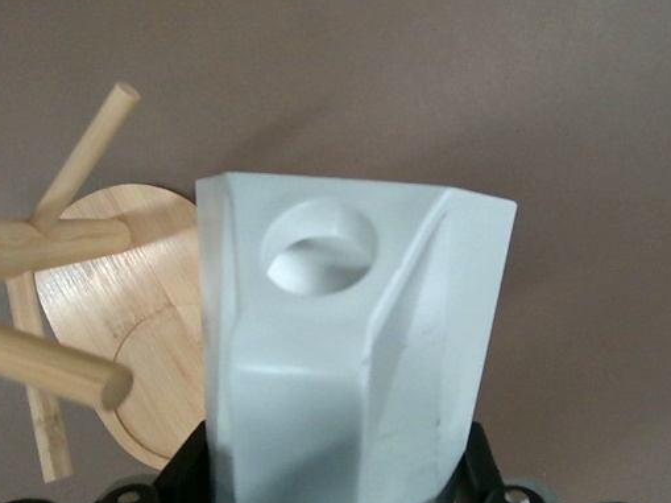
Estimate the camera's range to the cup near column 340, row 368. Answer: Roughly 3.8 in from the viewpoint.
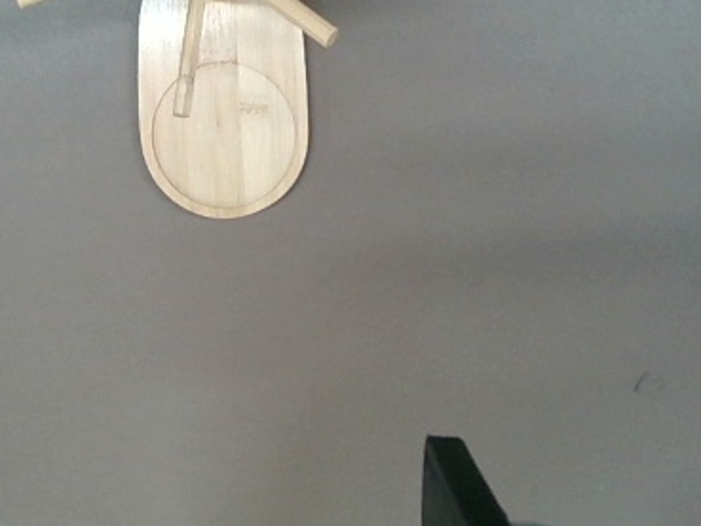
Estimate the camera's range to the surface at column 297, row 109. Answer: Roughly 23.1 in from the viewpoint.
